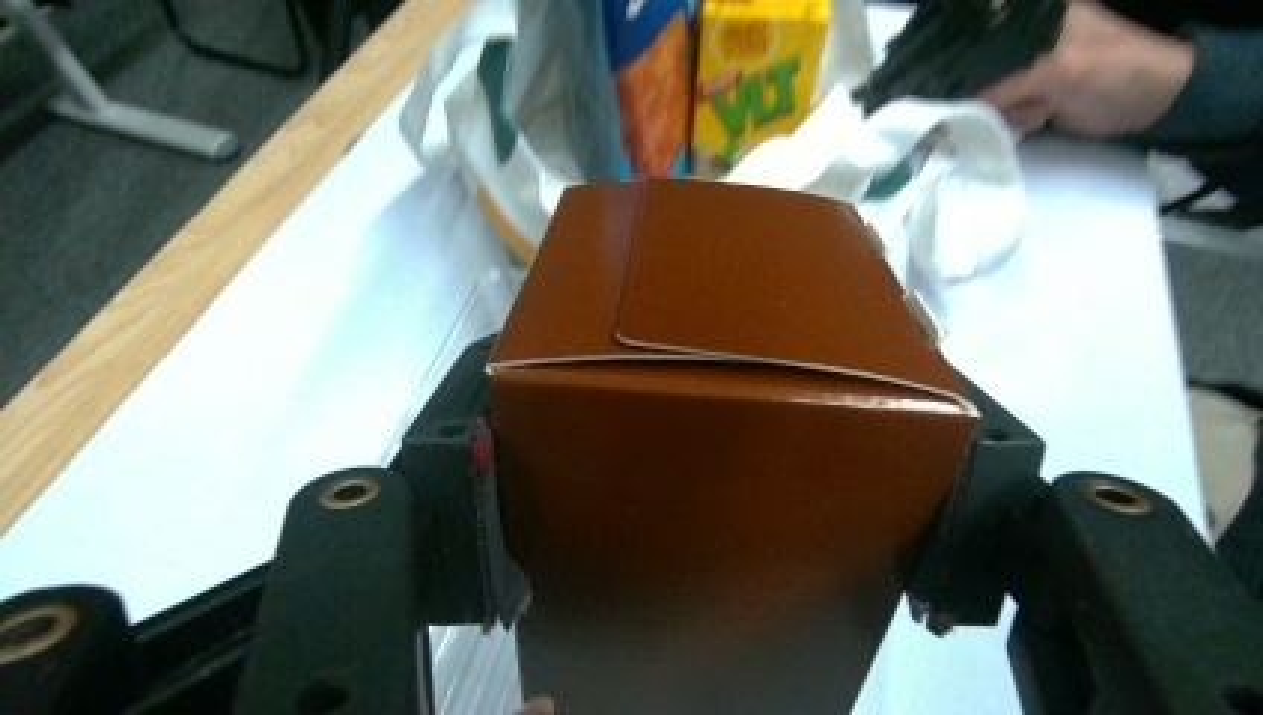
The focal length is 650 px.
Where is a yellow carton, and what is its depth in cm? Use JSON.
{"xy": [761, 37], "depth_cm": 32.8}
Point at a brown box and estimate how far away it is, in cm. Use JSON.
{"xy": [734, 415], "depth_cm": 7.2}
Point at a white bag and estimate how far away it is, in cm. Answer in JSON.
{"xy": [492, 117], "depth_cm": 30.0}
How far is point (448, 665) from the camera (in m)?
0.25
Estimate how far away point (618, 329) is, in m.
0.08
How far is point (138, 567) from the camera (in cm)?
27.7
